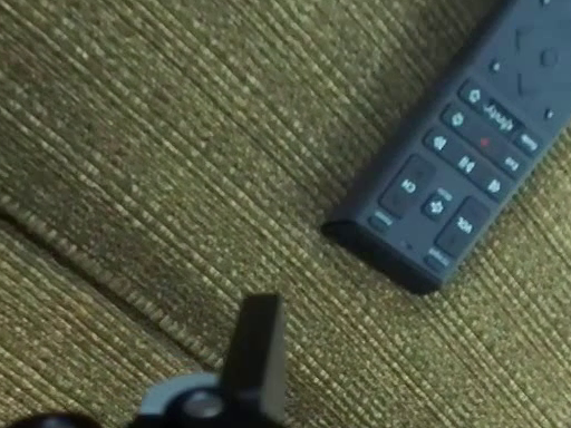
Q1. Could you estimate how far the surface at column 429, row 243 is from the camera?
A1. about 258 mm

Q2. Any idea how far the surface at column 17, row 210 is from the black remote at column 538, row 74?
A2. about 162 mm

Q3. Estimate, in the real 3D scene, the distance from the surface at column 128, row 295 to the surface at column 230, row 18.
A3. about 88 mm

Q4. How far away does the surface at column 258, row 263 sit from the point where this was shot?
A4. about 262 mm

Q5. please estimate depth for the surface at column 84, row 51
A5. about 233 mm

